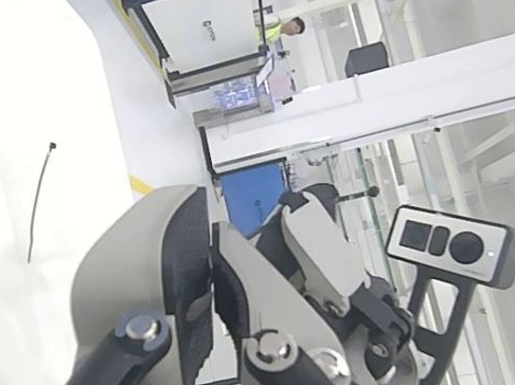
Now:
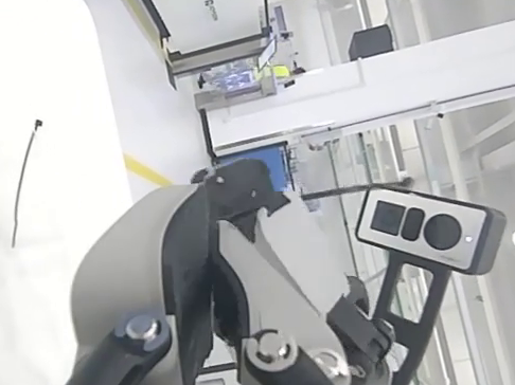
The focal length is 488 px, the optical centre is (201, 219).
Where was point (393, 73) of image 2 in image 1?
[389, 89]
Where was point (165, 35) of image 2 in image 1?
[164, 56]
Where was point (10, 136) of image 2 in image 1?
[22, 156]
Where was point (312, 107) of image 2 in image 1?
[310, 123]
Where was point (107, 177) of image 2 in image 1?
[113, 195]
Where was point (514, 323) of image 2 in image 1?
out of view
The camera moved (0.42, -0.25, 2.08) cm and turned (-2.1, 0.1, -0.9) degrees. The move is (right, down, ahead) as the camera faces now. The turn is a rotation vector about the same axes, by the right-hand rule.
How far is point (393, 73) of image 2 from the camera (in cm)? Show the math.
In image 1: (389, 89)
Lens distortion: small
Without the rotation = (389, 89) rotated by (2.1, -0.1, 0.9) degrees = (392, 73)
Parallax in x = 392 − 393 = -1 px, too small to triangulate
Depth by eye ≈ 312.3 cm
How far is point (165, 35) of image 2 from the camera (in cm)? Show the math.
In image 1: (164, 56)
Lens distortion: small
Without the rotation = (164, 56) rotated by (2.1, -0.1, 0.9) degrees = (165, 35)
Parallax in x = 165 − 165 = 0 px, too small to triangulate
Depth by eye ≈ 361.5 cm
